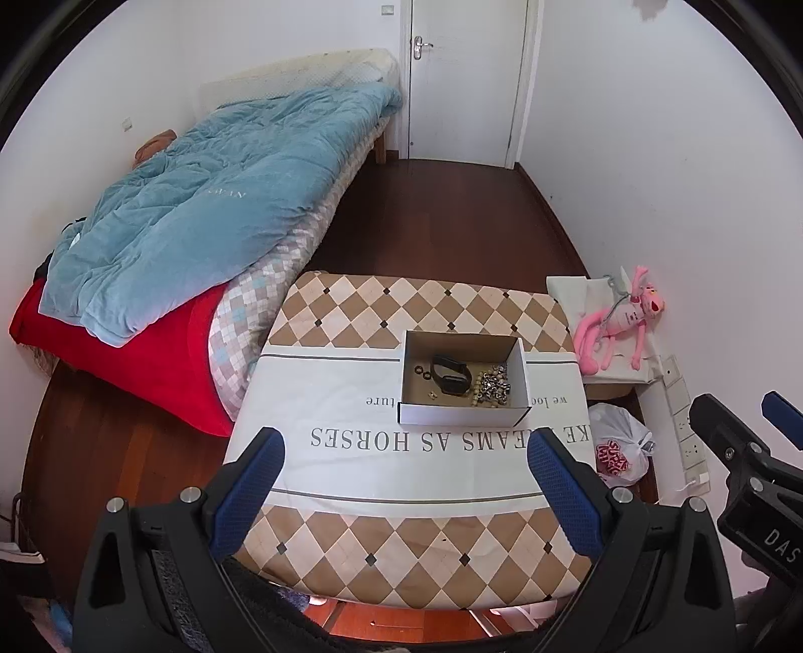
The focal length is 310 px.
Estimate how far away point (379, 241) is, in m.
1.45
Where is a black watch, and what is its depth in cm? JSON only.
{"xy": [451, 374], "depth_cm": 49.0}
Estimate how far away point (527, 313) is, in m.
0.58
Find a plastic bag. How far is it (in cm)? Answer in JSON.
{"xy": [621, 446], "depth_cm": 66.6}
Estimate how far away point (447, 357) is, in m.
0.49
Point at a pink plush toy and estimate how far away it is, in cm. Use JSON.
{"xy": [621, 321], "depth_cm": 82.3}
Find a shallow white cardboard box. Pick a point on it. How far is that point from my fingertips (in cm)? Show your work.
Where the fingertips would meet: at (403, 421), depth ≈ 13.1 cm
Shallow white cardboard box: at (463, 415), depth ≈ 40.4 cm
Ahead = object depth - fingertip depth = 40.4 - 13.1 = 27.3 cm
Right of the fingertips ≈ 8.1 cm
Down from the fingertips ≈ 6.6 cm
Total distance = √(ahead² + right² + down²) = √(27.3² + 8.1² + 6.6²) = 29.2 cm
